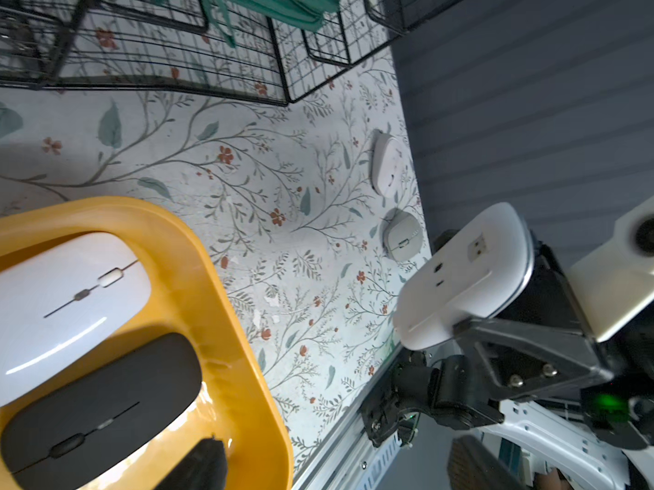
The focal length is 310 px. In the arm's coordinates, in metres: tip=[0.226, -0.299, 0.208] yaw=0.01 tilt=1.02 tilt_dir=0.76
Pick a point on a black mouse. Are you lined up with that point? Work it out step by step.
Black mouse: at (102, 411)
Spot straight below the gripper: (138, 386)
Offset right in the image ≈ -0.018 m
Offset up in the image ≈ -0.011 m
Image right, in the arm's axes = (cos(yaw), sin(yaw)) = (cos(0.01), sin(0.01)) = (1.000, 0.010)
Image up, in the arm's axes = (-sin(yaw), cos(yaw)) = (-0.010, 1.000)
Move = offset right × image right + offset up × image up = -0.018 × (1.000, 0.010) + (-0.011) × (-0.010, 1.000) = (-0.018, -0.011) m
New position = tip + move = (0.226, -0.299) + (-0.018, -0.011) = (0.208, -0.310) m
Distance to move = √((-0.018)² + (-0.011)²) = 0.021 m
Lined up (within 0.02 m)? 0.021 ≥ 0.02, so no
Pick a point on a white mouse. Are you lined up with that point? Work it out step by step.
White mouse: at (20, 315)
Spot straight below the gripper: (138, 386)
Offset right in the image ≈ -0.059 m
Offset up in the image ≈ 0.042 m
Image right, in the arm's axes = (cos(yaw), sin(yaw)) = (cos(0.01), sin(0.01)) = (1.000, 0.010)
Image up, in the arm's axes = (-sin(yaw), cos(yaw)) = (-0.010, 1.000)
Move = offset right × image right + offset up × image up = -0.059 × (1.000, 0.010) + 0.042 × (-0.010, 1.000) = (-0.059, 0.041) m
New position = tip + move = (0.226, -0.299) + (-0.059, 0.041) = (0.167, -0.258) m
Distance to move = √((-0.059)² + 0.041²) = 0.072 m
Lined up (within 0.02 m)? 0.072 ≥ 0.02, so no
